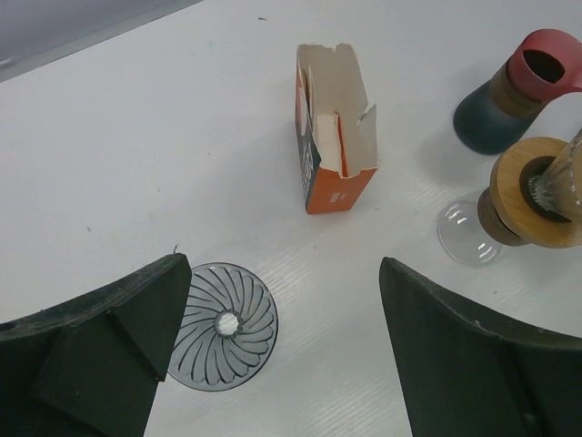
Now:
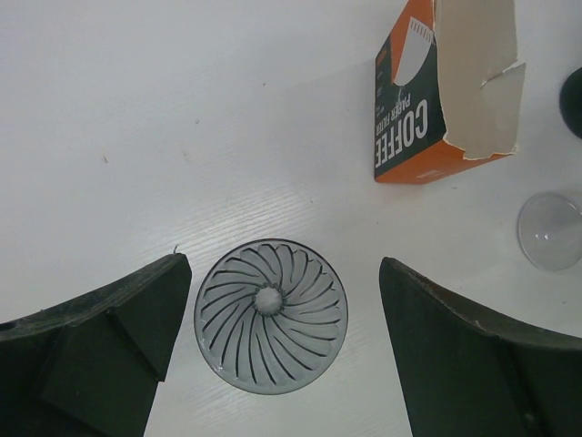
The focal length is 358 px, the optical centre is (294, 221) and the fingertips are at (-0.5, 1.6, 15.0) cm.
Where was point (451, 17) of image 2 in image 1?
[323, 83]
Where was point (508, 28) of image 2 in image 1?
[360, 83]
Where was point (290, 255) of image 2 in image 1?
[240, 279]
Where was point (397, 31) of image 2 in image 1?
[297, 99]
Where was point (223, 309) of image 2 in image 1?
[180, 328]
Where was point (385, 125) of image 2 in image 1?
[302, 167]
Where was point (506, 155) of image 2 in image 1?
[372, 170]
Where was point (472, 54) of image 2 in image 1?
[344, 104]
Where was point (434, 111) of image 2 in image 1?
[313, 148]
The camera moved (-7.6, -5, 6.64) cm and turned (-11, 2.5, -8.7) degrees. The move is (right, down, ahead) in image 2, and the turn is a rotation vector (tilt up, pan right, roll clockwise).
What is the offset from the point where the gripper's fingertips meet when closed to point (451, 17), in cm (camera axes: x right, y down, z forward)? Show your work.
Same point in image 1: (323, 83)
Lens distortion: small
With the camera's turn undone = (323, 83) rotated by (11, -2.5, 8.7) degrees = (337, 3)
Shift in x = 337 - 451 = -114 px
Pixels from centre = 337 - 294 = 43 px
Depth = (focal length * move right - pixels from centre * move ahead) / shift = (358 * (-7.6) - 43 * 6.64) / (-114) = (-2720.8 - 285.52) / (-114) = -3006.32 / (-114) = 26.4 cm
Right of the camera ~ 11.7 cm
Down from the camera ~ -15.3 cm
From the fingertips = (right, down, depth) - fingertips = (11.7, -15.3, 26.4) - (-0.5, 1.6, 15.0) = (12.2, -16.9, 11.4) cm
Would closing now pinch that exact spot? no
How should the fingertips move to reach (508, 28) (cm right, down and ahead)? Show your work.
Same point in image 1: (360, 83)
Lens distortion: small
With the camera's turn undone = (360, 83) rotated by (11, -2.5, 8.7) degrees = (377, 11)
Shift in x = 377 - 508 = -131 px
Pixels from centre = 377 - 294 = 83 px
Depth = (focal length * move right - pixels from centre * move ahead) / shift = (358 * (-7.6) - 83 * 6.64) / (-131) = (-2720.8 - 551.12) / (-131) = -3271.92 / (-131) = 25.0 cm
Right of the camera ~ 15.2 cm
Down from the camera ~ -13.7 cm
From the fingertips = (right, down, depth) - fingertips = (15.2, -13.7, 25.0) - (-0.5, 1.6, 15.0) = (15.7, -15.3, 10.0) cm
Would closing now pinch that exact spot? no
